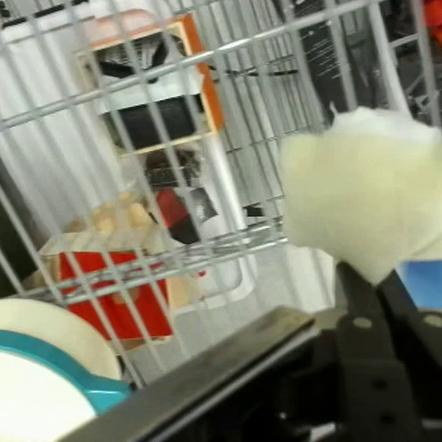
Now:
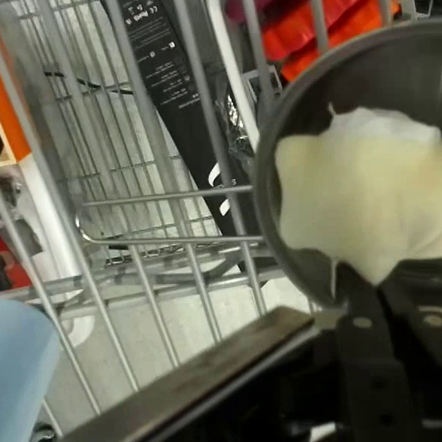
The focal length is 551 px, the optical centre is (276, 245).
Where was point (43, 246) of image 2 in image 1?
[218, 210]
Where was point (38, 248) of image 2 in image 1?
[213, 212]
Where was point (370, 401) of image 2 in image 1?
on the gripper
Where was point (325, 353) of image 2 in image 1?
on the gripper
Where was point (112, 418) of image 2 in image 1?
on the gripper
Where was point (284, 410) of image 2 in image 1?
on the gripper
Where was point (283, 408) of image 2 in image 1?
on the gripper
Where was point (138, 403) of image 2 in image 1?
on the gripper
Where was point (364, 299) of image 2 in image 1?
on the gripper
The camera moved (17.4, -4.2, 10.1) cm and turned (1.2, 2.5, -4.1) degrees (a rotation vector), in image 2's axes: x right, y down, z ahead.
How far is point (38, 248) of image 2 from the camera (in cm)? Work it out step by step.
Same point in image 1: (213, 212)
Lens distortion: small
Without the rotation = (213, 212) rotated by (-1.2, -2.5, 4.1) degrees = (191, 218)
Disparity in x = 191 − 38 = 153 px
Pixels from centre = 191 − 276 = -85 px
Depth = (focal length × move right − pixels from centre × move ahead) ÷ disparity = (551 × 17.4 − (-85) × 10.1) ÷ 153 = (9587.4 − (-858.5)) ÷ 153 = 10445.9 ÷ 153 = 68.3 cm
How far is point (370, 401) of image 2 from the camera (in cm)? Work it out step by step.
Same point in image 1: it moves with the camera, so can't triangulate
Depth by eye ≈ 9.3 cm
